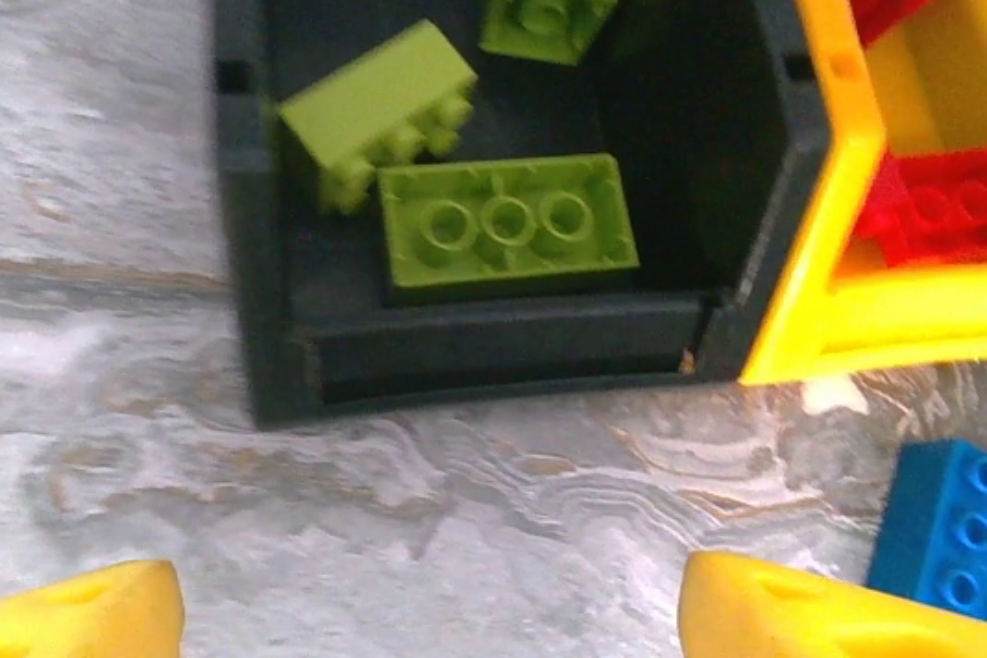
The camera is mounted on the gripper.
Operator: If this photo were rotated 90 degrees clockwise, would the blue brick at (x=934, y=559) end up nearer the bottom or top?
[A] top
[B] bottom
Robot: B
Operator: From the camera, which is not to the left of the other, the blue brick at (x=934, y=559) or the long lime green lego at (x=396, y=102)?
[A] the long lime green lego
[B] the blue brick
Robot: B
